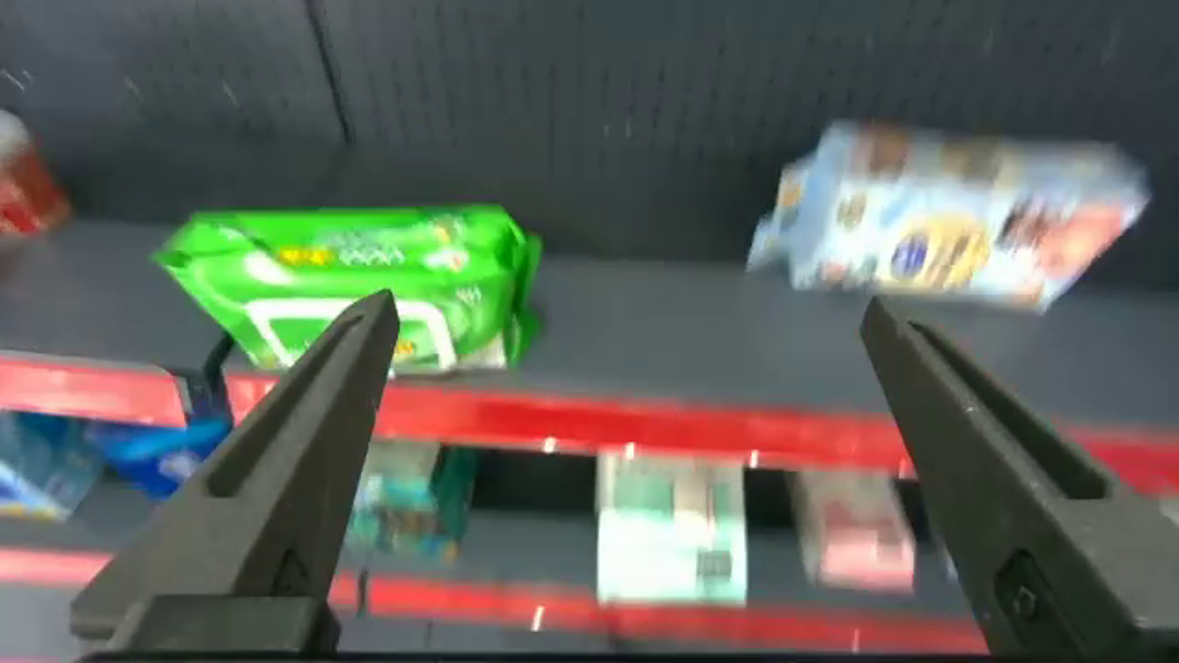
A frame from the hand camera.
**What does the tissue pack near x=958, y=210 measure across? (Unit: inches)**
4.6 in

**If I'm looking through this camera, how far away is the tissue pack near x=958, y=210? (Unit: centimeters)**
41.2 cm

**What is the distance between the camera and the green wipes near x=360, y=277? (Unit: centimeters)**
34.5 cm

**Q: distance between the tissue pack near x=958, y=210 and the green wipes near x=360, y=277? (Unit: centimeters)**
39.2 cm

